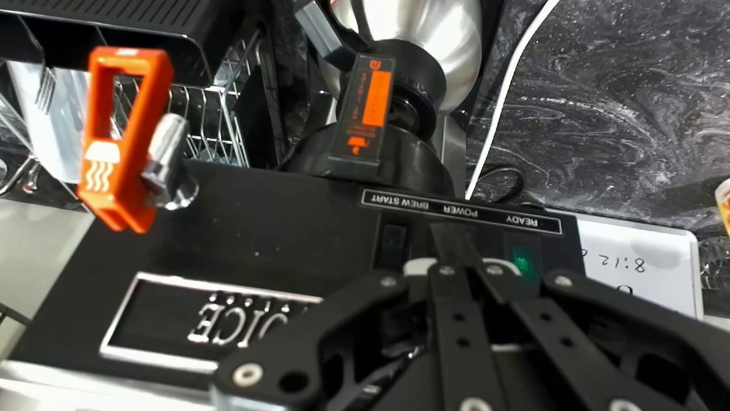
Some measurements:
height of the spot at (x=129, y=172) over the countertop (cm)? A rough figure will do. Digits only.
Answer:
38
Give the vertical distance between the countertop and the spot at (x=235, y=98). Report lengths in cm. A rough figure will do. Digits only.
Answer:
12
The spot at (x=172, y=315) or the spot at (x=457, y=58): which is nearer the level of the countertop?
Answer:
spot at (x=457, y=58)
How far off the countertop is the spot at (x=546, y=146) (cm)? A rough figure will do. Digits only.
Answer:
0
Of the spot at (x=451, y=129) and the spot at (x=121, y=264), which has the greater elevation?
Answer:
spot at (x=121, y=264)
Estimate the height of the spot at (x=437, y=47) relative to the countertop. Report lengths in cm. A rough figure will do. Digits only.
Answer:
13
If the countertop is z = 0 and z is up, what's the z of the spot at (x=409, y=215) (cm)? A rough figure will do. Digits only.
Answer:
36
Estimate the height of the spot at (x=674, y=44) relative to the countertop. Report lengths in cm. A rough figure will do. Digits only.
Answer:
0
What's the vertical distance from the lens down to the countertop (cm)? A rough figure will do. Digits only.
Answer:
46
